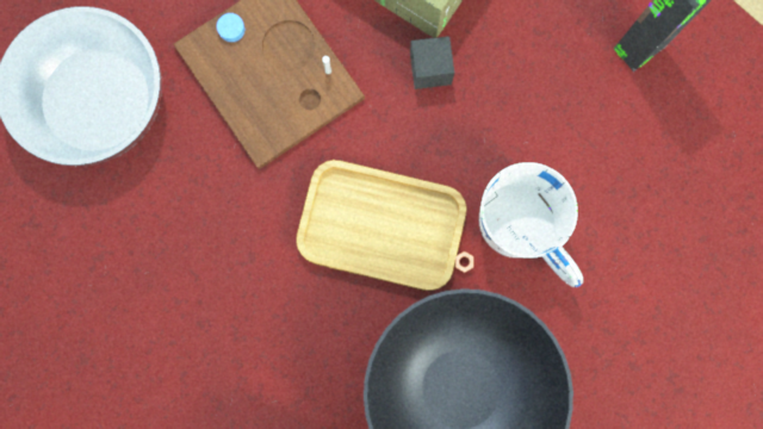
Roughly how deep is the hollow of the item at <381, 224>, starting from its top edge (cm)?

About 1 centimeter

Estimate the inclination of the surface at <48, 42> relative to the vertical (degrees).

About 25 degrees

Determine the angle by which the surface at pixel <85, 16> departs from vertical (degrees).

About 12 degrees

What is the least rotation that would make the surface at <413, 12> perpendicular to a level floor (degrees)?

About 0 degrees

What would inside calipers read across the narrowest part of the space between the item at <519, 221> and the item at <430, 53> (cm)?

About 10 centimeters

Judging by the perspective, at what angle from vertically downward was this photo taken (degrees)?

About 8 degrees

